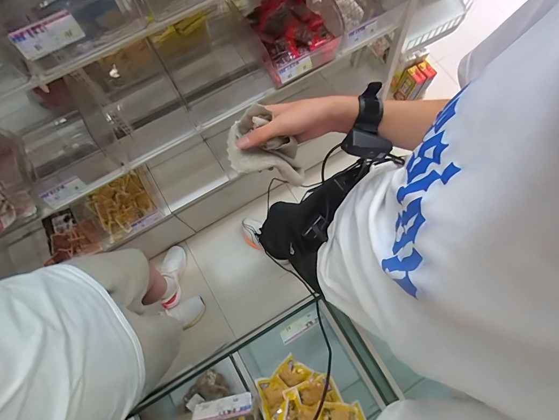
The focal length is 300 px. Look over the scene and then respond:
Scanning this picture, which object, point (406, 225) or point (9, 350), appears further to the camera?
point (9, 350)

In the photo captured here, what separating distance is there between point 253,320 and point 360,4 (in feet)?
4.474

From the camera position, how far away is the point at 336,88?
4.501 feet

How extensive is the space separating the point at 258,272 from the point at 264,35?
1.024 m

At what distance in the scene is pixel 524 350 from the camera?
0.475 ft

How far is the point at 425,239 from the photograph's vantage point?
24.2 centimetres

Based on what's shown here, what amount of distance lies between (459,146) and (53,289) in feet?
2.433

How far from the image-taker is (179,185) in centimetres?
119.9

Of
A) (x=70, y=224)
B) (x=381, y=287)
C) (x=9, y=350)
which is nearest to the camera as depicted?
(x=381, y=287)

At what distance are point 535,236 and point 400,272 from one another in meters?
0.117

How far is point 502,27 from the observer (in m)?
0.363

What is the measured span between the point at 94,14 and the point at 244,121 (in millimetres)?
763

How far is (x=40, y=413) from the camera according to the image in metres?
0.442

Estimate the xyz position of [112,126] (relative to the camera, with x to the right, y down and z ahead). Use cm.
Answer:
(-66.8, -33.1, 120.3)

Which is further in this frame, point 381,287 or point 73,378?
point 73,378

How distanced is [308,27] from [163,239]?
1.132 meters

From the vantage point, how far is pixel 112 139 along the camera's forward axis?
1237 millimetres

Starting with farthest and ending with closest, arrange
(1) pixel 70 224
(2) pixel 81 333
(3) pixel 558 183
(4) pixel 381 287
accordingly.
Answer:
(1) pixel 70 224 > (2) pixel 81 333 > (4) pixel 381 287 > (3) pixel 558 183

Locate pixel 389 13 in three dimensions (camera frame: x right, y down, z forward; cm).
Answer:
(33.0, -58.6, 90.0)

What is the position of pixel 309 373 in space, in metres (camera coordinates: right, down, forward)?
(0.060, 0.331, 0.611)

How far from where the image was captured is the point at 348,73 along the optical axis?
1.352 metres

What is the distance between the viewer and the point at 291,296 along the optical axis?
136.2cm

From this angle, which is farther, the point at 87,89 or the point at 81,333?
the point at 87,89
